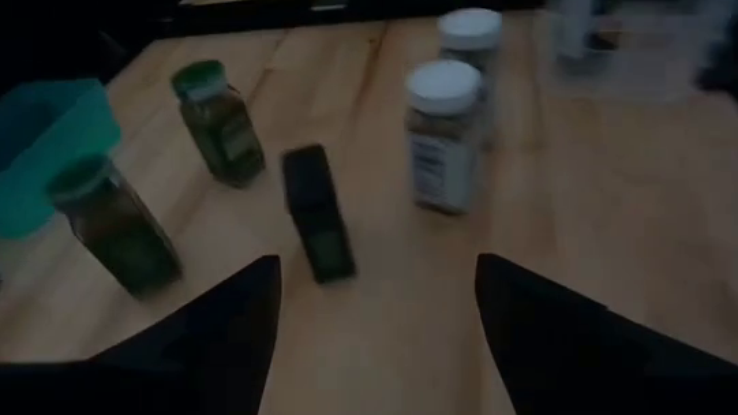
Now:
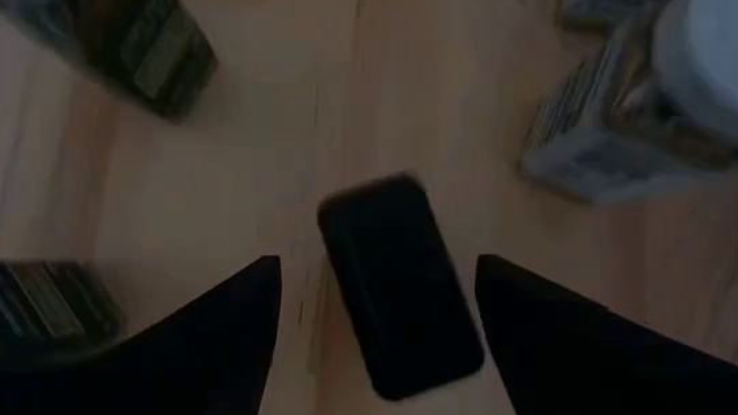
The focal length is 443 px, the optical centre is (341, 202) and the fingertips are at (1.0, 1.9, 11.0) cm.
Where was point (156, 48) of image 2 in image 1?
[237, 138]
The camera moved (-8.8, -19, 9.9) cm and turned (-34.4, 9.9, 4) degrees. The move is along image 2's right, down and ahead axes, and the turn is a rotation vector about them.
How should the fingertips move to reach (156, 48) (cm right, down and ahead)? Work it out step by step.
Same point in image 1: (237, 138)
Lens distortion: small
Without the rotation = (237, 138) rotated by (34.4, -9.9, -4) degrees = (77, -210)
Disparity in y = -210 - 48 = -258 px
Pixels from centre = -210 - 202 = -412 px
Depth = (focal length * move down - pixels from centre * move ahead) / disparity = (443 * (-19) - (-412) * 9.9) / (-258) = (-8417 - (-4078.8)) / (-258) = -4338.2 / (-258) = 16.8 cm
Right of the camera = (x - centre x) * depth / focal length = (156 - 341) * 16.8 / 443 = -7.0 cm
Down from the camera = (y - centre y) * depth / focal length = (48 - 202) * 16.8 / 443 = -5.8 cm
From the fingertips = (right, down, depth) - fingertips = (-7.0, -5.8, 16.8) - (1.0, 1.9, 11.0) = (-8.0, -7.7, 5.8) cm
Would closing now pinch that exact spot? no
